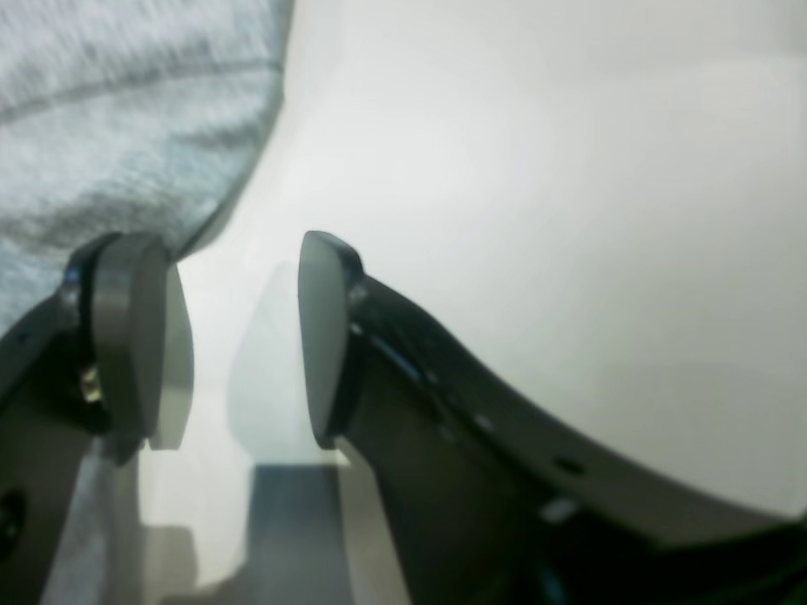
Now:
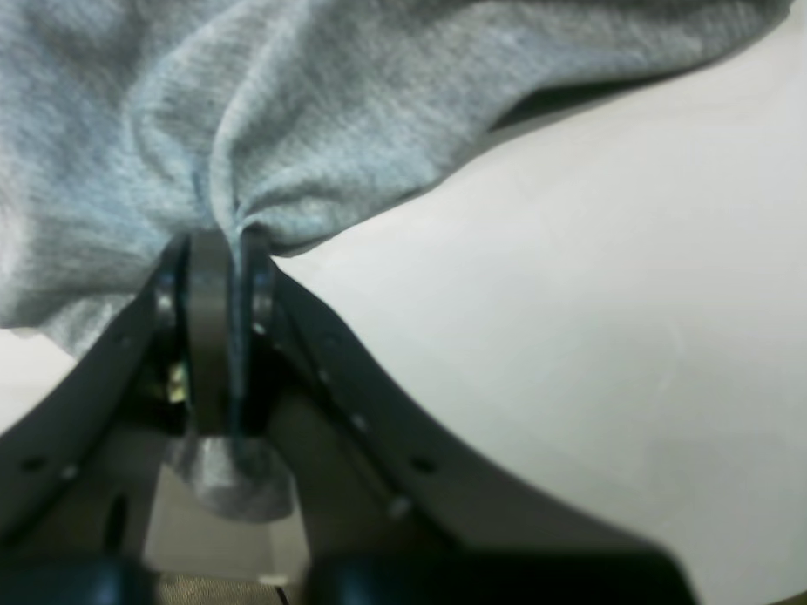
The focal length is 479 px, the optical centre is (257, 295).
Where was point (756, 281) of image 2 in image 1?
[280, 372]
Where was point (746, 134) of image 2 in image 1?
[228, 249]
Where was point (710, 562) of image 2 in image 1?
out of view
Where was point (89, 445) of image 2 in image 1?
on the gripper
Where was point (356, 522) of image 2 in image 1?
on the gripper
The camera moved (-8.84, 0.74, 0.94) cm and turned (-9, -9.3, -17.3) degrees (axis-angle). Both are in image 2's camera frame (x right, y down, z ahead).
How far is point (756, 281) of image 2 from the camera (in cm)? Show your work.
Match in image 1: (280, 372)
Lens distortion: too large to triangulate
Estimated depth ≈ 10.2 cm
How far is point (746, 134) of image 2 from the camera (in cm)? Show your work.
Match in image 1: (228, 249)
Lens distortion: too large to triangulate
Estimated depth ≈ 10.2 cm
